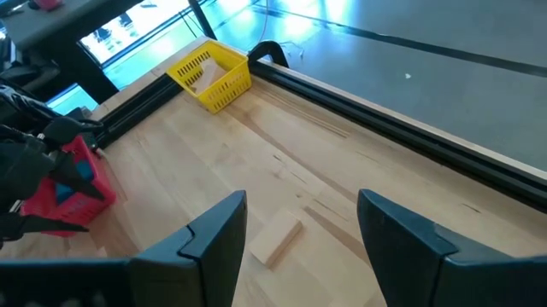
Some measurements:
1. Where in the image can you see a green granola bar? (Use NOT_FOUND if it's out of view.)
NOT_FOUND
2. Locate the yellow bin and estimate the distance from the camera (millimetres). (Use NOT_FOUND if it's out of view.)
(212, 75), 478 millimetres
